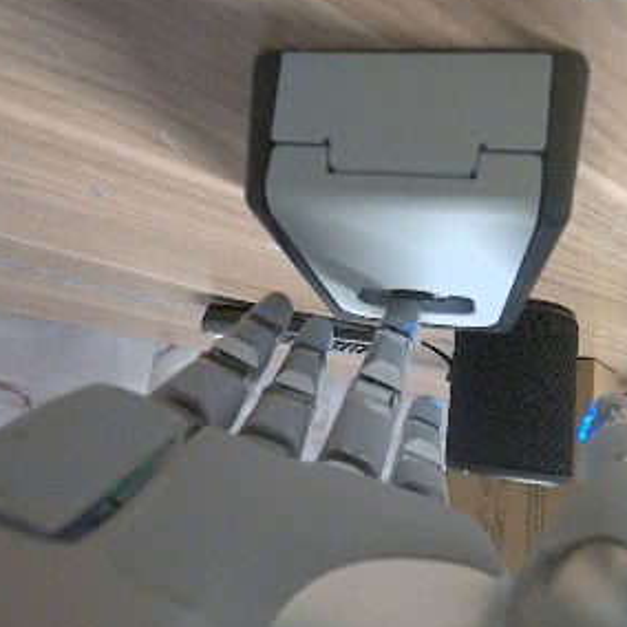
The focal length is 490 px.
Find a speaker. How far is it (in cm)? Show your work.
Pixel: (513, 365)
Edge pixels: (452, 385), (576, 394)
Size in the image = sqrt((576 - 452)^2 + (394 - 385)^2) = 124 px
Actual size: about 7.5 cm
Depth = focal length * actual size / size in the image = 490 * 7.5 / 124 = 29.6 cm
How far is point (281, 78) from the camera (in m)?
0.126
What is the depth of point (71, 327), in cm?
62.0
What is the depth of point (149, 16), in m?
0.126
